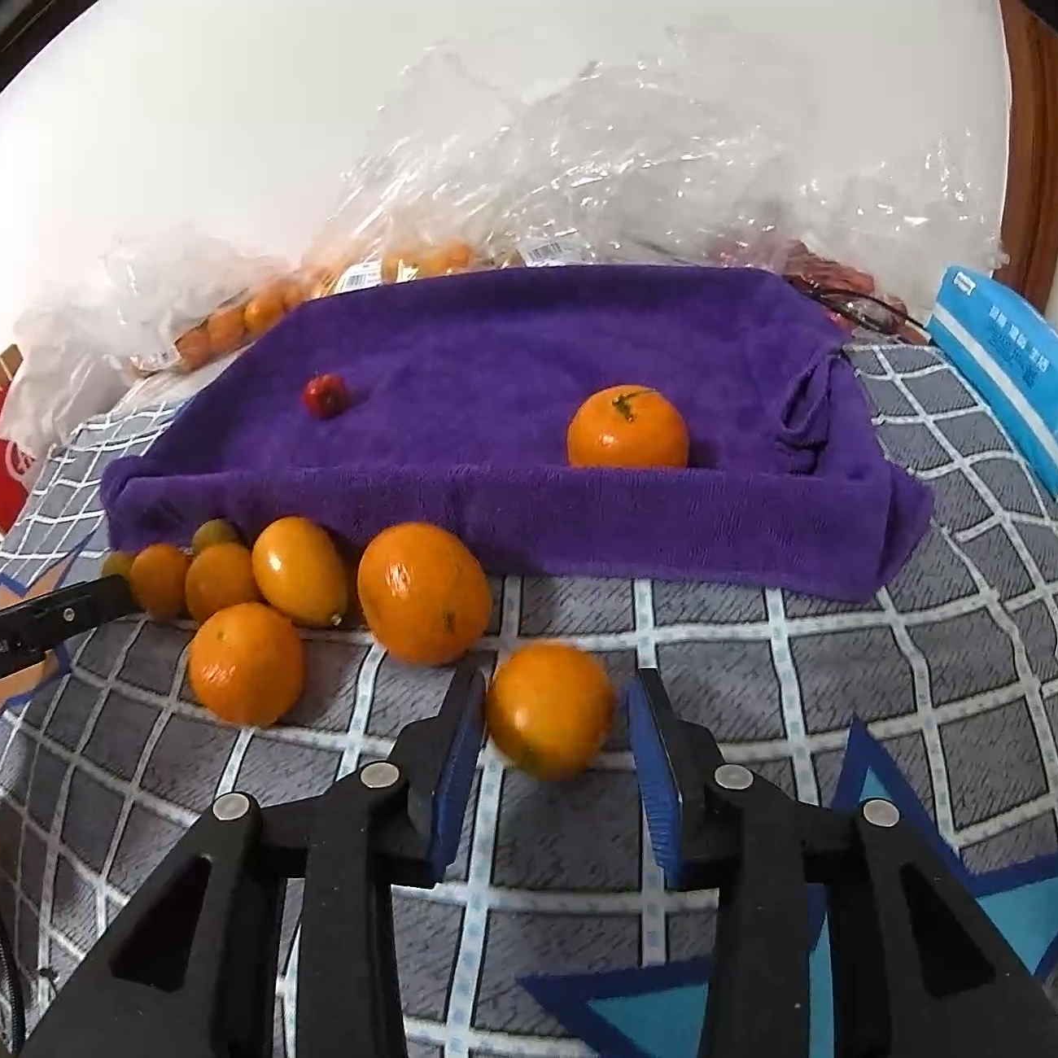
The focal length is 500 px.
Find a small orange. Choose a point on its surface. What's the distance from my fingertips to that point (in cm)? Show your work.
Where the fingertips would meet: at (561, 693), depth ≈ 12.9 cm
Small orange: at (551, 708), depth ≈ 10.8 cm
Ahead = object depth − fingertip depth = 10.8 − 12.9 = -2.1 cm
Right of the fingertips ≈ -0.2 cm
Down from the fingertips ≈ -0.2 cm
Total distance = √(ahead² + right² + down²) = √((-2.1)² + (-0.2)² + (-0.2)²) = 2.1 cm
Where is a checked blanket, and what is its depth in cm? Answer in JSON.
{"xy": [913, 651], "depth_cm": 12.6}
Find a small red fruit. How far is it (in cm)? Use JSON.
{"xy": [325, 395], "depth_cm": 23.5}
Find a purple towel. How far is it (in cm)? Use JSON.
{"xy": [506, 366], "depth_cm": 25.5}
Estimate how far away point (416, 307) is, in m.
0.30
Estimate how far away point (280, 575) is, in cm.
14.8
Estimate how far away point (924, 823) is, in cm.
9.2
